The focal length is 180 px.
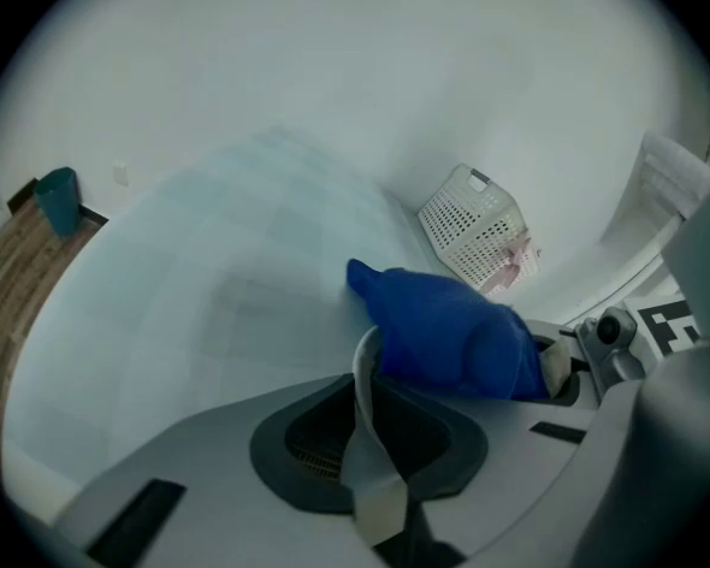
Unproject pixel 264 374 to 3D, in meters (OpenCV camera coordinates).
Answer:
(-0.051, 0.051, 0.090)

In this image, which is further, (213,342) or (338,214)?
(338,214)

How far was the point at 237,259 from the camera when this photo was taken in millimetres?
117

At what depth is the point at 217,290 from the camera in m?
0.098

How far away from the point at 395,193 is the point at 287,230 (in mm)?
426

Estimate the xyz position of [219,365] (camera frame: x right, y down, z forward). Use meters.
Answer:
(-0.071, 0.042, 0.078)

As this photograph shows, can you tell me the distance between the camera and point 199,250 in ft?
0.330

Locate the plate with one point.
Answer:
(360, 390)

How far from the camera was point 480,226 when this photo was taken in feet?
1.106

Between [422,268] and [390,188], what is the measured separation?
0.960ft

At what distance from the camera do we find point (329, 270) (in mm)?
170

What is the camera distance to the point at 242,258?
0.396ft

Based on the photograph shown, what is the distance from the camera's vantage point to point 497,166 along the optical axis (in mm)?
401

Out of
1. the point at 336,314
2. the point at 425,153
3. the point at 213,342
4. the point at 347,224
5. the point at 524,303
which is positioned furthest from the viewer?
the point at 524,303

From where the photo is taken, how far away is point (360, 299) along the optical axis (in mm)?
170

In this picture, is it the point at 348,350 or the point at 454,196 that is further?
the point at 454,196

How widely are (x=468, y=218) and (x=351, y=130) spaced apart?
13.69 inches

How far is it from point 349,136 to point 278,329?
468 millimetres
